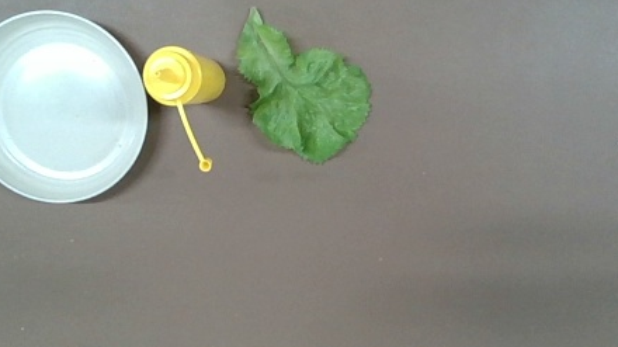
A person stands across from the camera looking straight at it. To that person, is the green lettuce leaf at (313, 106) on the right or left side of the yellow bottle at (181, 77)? left
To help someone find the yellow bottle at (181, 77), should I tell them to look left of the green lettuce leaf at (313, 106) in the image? yes
